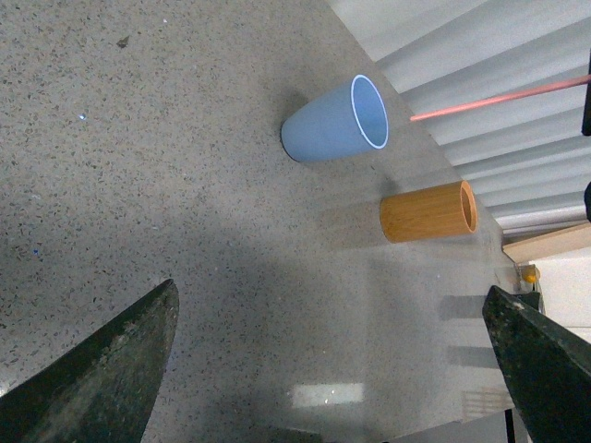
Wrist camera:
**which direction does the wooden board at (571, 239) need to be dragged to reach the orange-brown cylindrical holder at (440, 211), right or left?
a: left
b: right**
a

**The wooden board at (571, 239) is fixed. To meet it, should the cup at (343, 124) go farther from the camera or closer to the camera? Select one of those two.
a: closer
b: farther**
b

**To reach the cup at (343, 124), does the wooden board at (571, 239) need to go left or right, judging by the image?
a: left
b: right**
a

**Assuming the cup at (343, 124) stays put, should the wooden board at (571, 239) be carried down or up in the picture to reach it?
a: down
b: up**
b

